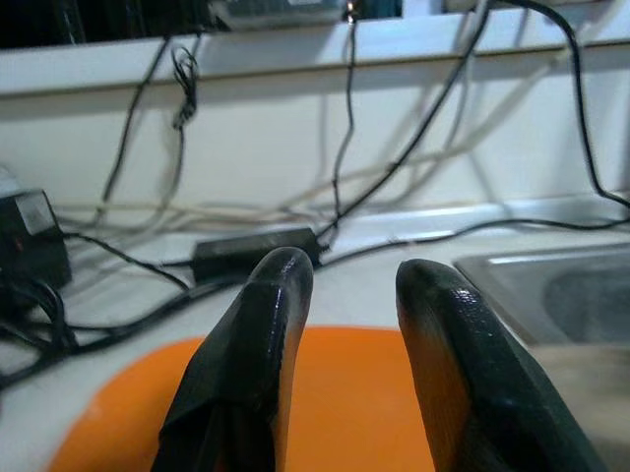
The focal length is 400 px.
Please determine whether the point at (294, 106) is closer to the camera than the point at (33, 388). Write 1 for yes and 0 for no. 0
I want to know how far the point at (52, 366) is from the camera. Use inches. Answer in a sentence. Looking through the camera, the point at (52, 366) is about 12.4 in away.
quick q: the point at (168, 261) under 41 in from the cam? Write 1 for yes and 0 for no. 1
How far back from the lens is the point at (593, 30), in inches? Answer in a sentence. The estimated depth of the point at (593, 30) from the camera is 15.7 in.
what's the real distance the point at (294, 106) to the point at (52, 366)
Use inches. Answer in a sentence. From the point at (294, 106) to the point at (52, 366) it is 13.0 in.
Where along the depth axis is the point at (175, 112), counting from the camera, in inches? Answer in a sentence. The point at (175, 112) appears at a camera distance of 17.4 in.
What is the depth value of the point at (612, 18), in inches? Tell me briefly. The scene depth at the point at (612, 18) is 15.5 in.
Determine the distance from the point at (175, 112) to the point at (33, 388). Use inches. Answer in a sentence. A string stretched from the point at (175, 112) to the point at (33, 388) would measure 11.6 in.
